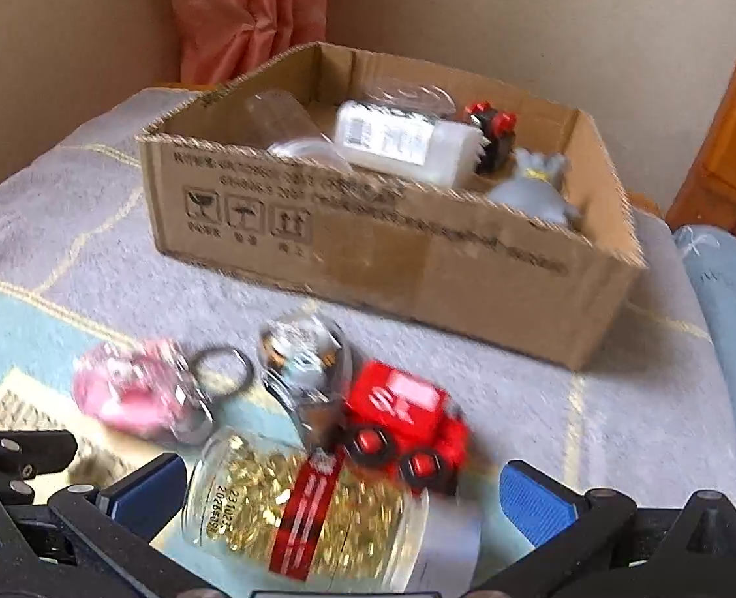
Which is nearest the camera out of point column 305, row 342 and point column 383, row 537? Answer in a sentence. Point column 383, row 537 is in front.
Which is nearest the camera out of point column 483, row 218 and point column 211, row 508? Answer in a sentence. Point column 211, row 508 is in front.
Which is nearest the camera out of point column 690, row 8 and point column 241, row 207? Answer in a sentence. Point column 241, row 207 is in front.
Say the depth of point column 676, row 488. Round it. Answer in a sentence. Its depth is about 20 cm.
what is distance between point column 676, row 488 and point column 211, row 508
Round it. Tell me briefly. Best guess: 22 cm.
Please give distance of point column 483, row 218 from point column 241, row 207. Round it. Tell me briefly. Looks like 11 cm.
